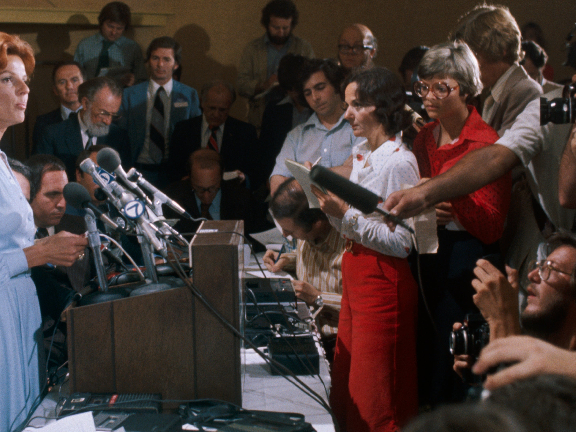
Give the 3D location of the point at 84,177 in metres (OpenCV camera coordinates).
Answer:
(-0.86, -0.17, 3.23)

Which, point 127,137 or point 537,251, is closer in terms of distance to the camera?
point 537,251

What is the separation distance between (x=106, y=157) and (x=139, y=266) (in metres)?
0.68

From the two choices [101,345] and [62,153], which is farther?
[62,153]

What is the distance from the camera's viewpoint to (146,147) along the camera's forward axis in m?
4.61

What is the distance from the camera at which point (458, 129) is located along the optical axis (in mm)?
2634

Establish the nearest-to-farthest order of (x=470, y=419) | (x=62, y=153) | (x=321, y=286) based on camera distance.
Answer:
1. (x=470, y=419)
2. (x=321, y=286)
3. (x=62, y=153)

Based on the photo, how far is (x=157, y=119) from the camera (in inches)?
181

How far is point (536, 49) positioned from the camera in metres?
3.96

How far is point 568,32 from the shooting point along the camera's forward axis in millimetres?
5740

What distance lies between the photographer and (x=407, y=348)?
244 centimetres

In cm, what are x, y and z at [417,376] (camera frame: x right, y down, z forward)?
(46, 57, 282)

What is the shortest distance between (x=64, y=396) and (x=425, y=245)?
1.22 metres

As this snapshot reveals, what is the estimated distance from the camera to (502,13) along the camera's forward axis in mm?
2737

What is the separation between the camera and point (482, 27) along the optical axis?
2730mm

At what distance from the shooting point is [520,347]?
3.34 feet

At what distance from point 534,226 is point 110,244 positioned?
1.41 m

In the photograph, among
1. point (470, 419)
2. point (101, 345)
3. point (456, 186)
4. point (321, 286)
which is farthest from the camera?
point (321, 286)

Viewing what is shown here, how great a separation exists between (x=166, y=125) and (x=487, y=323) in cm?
316

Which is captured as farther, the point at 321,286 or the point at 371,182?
the point at 321,286

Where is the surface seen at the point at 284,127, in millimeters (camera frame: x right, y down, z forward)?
(-21, -501, 4399)

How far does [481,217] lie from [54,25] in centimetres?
433

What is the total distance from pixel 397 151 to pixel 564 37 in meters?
4.44
